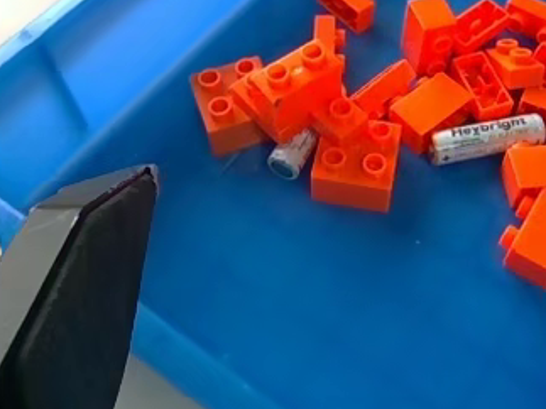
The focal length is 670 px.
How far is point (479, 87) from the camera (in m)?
0.263
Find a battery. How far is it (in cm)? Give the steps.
Location: (489, 137)
Endpoints: (430, 149), (544, 127)
Span in the image = √((544 - 430)² + (149 - 127)²) = 116 px
Real span ≈ 4.4 cm
Distance from the camera = focal length · real span / span in the image = 670 · 4.4 / 116 = 25.4 cm
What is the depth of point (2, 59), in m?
0.212
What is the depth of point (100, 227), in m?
0.078
